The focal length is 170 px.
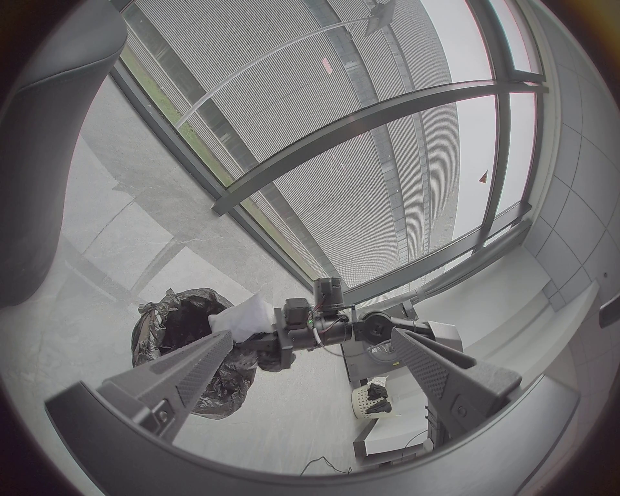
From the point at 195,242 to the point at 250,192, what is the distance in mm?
307

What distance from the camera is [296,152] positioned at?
2.019 ft

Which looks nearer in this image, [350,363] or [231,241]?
[231,241]

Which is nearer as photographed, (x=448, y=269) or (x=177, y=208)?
(x=177, y=208)

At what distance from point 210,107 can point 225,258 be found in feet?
2.092

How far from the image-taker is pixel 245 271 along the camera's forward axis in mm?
755

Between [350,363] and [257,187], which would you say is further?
[350,363]

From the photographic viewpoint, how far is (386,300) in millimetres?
1612

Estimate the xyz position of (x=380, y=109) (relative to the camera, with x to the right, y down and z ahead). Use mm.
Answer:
(286, -564, 535)

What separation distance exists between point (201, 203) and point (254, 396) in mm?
797

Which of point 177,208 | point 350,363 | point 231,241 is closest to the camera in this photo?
point 177,208

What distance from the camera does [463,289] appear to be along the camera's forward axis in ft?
4.475

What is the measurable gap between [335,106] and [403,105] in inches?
11.44

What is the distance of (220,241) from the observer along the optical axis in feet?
2.225

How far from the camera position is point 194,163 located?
608mm

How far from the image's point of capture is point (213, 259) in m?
0.606

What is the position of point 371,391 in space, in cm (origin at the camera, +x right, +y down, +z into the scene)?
(47.5, 112.1, 101.6)

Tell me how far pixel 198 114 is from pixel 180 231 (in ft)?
1.615

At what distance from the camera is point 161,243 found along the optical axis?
420 millimetres

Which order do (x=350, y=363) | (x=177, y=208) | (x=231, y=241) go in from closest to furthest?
(x=177, y=208) → (x=231, y=241) → (x=350, y=363)

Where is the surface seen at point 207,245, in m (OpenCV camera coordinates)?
(-0.410, -0.010, 0.604)

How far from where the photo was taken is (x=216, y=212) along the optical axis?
2.360 feet

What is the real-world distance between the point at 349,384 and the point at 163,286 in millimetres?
1550
